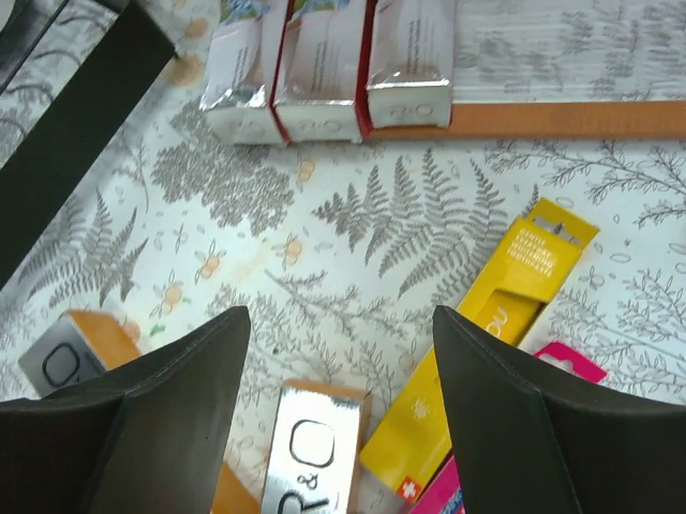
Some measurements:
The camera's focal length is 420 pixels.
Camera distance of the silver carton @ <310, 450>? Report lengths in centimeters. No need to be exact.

Maybe 22cm.

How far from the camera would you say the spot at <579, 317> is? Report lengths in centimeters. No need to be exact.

About 24cm from the camera.

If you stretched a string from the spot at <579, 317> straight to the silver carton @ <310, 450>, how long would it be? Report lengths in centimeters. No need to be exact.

Around 17cm.

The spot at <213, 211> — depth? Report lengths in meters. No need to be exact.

Roughly 0.31m from the viewpoint.

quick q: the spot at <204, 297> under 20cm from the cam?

Nope

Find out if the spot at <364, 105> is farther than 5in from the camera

Yep

